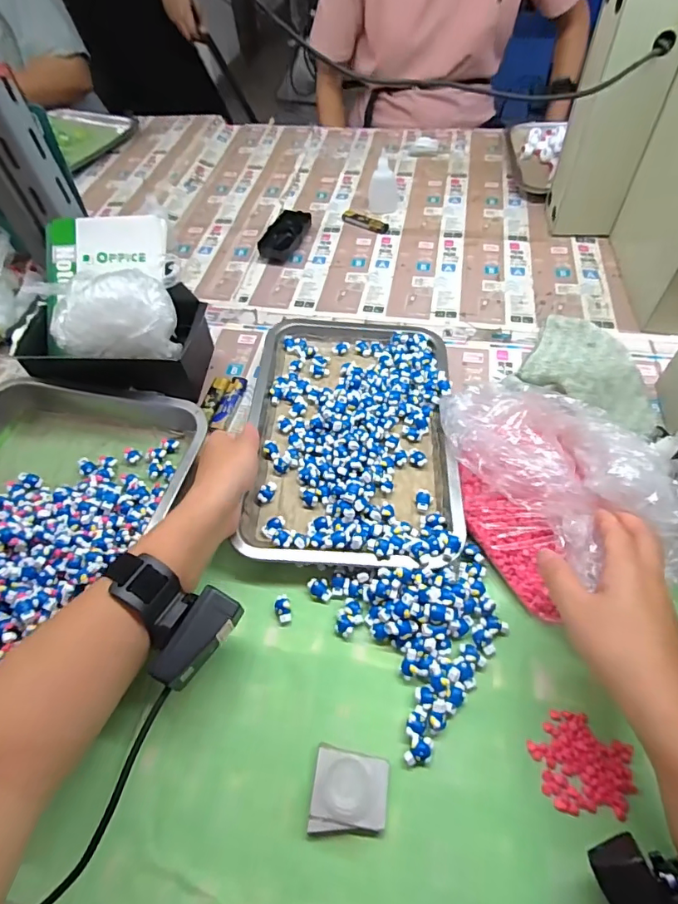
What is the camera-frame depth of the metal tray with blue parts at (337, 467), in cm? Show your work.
Edge pixels: (348, 321), (348, 568)
Real size across the view ≈ 25.9 cm
Size in the image = 568 - 321 = 247 px
Focal length ≈ 470 px
Depth = focal length × real size / size in the image = 470 × 25.9 / 247 = 49.3 cm
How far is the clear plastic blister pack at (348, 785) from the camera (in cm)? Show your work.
Edge pixels: (326, 745), (326, 834)
Real size across the view ≈ 6.0 cm
Size in the image = 834 - 745 = 89 px
Depth = focal length × real size / size in the image = 470 × 6.0 / 89 = 31.7 cm
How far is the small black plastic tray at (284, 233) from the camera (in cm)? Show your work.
Edge pixels: (303, 211), (267, 263)
Real size across the view ≈ 9.6 cm
Size in the image = √((303 - 267)² + (263 - 211)²) = 63 px
Depth = focal length × real size / size in the image = 470 × 9.6 / 63 = 71.6 cm
